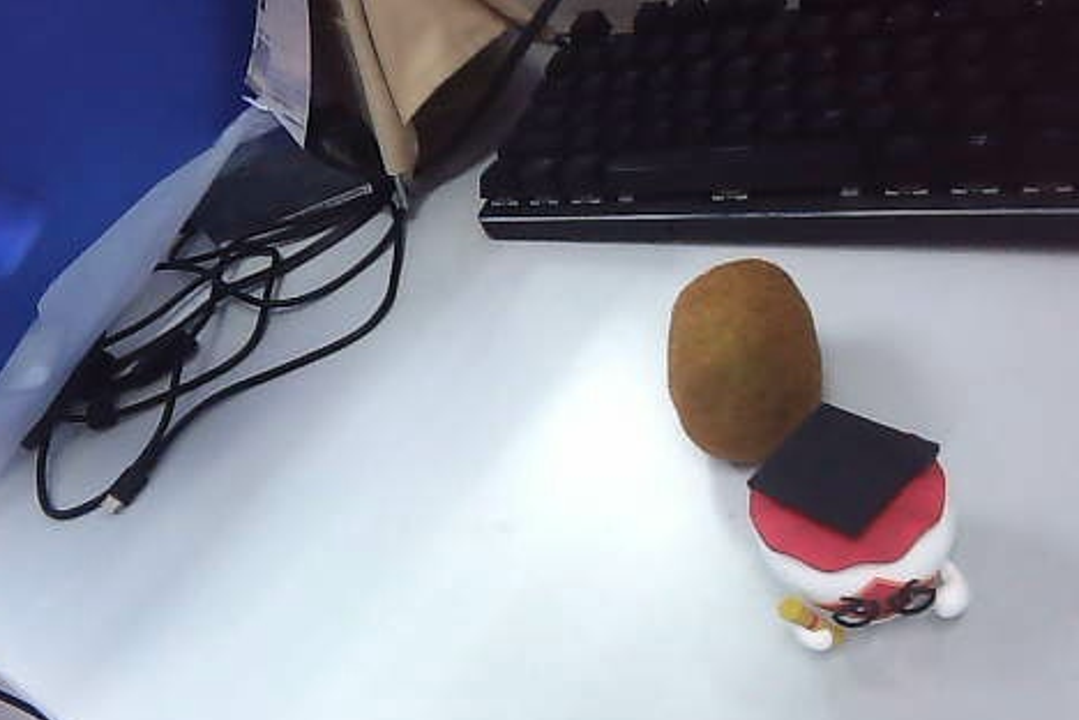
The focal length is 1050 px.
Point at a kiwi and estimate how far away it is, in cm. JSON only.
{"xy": [741, 340], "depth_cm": 34.2}
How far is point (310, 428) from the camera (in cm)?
48.8
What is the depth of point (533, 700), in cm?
34.5
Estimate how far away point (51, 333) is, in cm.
58.3
